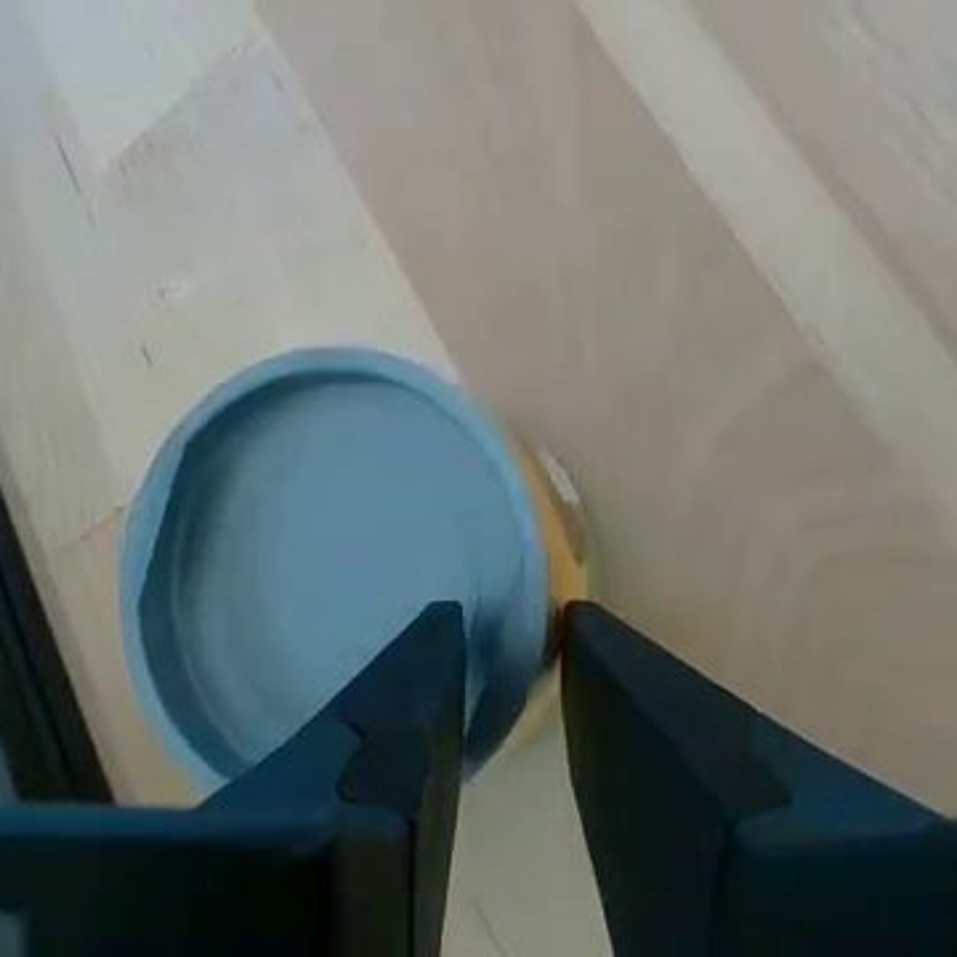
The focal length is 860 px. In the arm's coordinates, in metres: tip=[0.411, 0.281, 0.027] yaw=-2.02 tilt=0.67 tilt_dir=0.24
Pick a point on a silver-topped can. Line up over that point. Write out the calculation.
Silver-topped can: pixel (328, 546)
Where the gripper would land: (507, 638)
Gap right in the picture ≈ -0.026 m
Gap up in the picture ≈ 0.013 m
Picture right, in the arm's axes = (cos(yaw), sin(yaw)) = (cos(-2.02), sin(-2.02)) = (-0.434, -0.901)
Picture up, in the arm's axes = (-sin(yaw), cos(yaw)) = (0.901, -0.434)
Move = gap right × picture right + gap up × picture up = -0.026 × (-0.434, -0.901) + 0.013 × (0.901, -0.434) = (0.023, 0.018) m
Goal = tip + move = (0.411, 0.281) + (0.023, 0.018) = (0.434, 0.299) m
Distance to move = √(0.023² + 0.018²) = 0.029 m
Lined up to begin with (within 0.02 m)? 0.029 ≥ 0.02, so no
